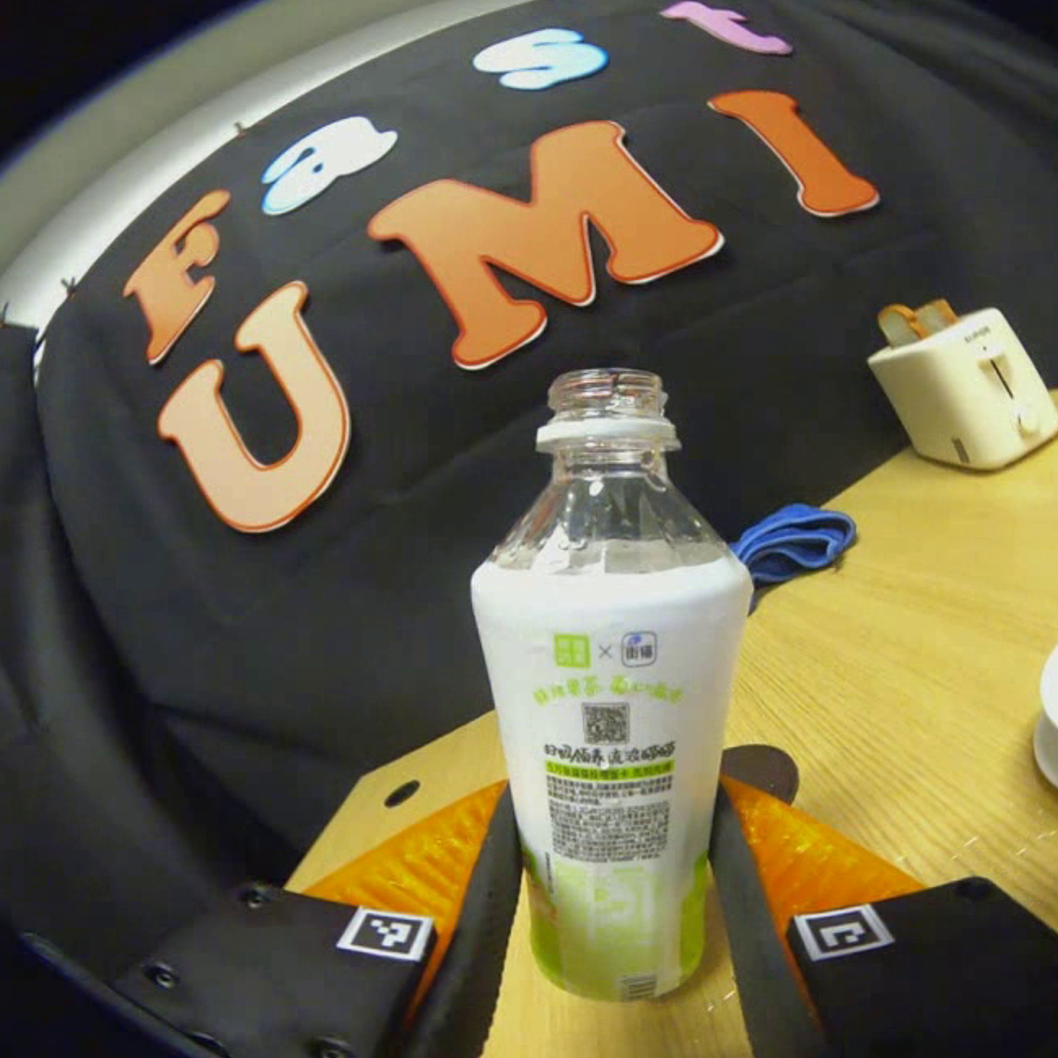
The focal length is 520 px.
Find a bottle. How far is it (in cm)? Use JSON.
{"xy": [614, 588], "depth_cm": 8.3}
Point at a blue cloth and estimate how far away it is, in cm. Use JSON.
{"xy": [795, 544], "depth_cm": 44.7}
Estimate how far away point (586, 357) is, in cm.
50.9
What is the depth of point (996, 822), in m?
0.117
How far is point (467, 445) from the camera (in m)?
0.523
